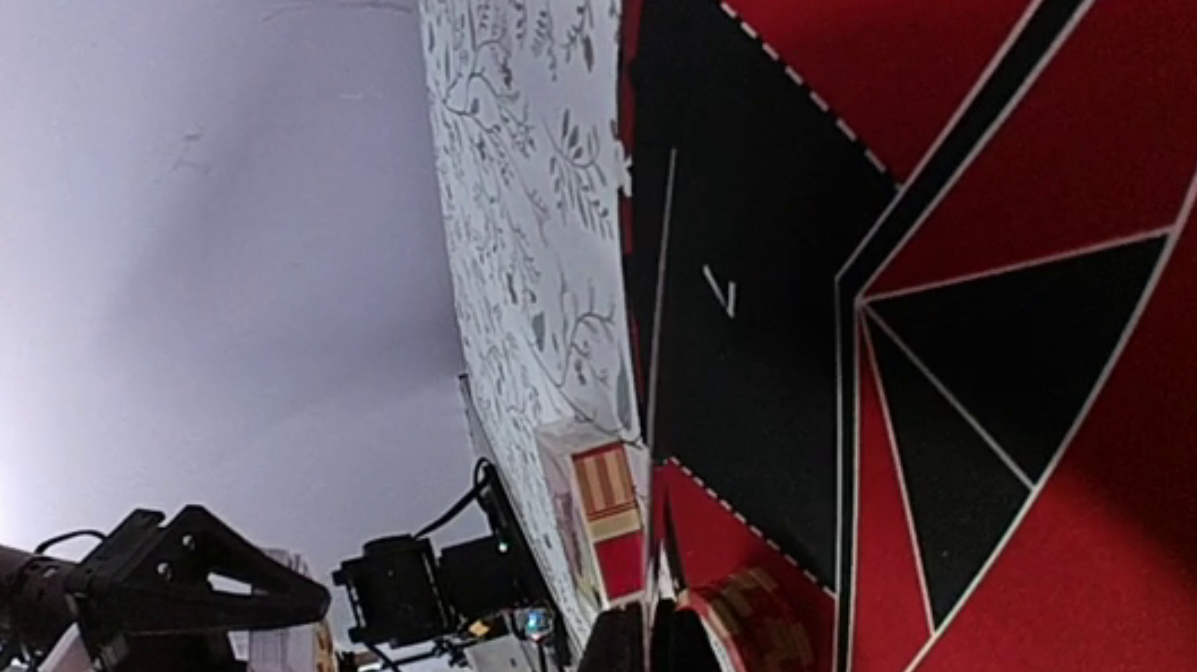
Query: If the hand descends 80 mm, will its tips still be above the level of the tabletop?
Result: No.
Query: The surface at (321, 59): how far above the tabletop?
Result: Around 79 mm.
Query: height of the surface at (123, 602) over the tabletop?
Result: Around 193 mm.
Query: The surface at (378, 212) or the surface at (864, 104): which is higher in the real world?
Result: The surface at (378, 212).
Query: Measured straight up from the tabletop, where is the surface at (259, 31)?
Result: Around 127 mm.
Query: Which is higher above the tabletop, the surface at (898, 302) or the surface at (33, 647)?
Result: The surface at (33, 647).
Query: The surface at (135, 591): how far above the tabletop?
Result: Around 186 mm.
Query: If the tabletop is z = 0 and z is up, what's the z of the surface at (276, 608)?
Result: Around 136 mm.
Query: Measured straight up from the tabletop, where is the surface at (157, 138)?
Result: Around 230 mm.
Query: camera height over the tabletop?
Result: Around 71 mm.
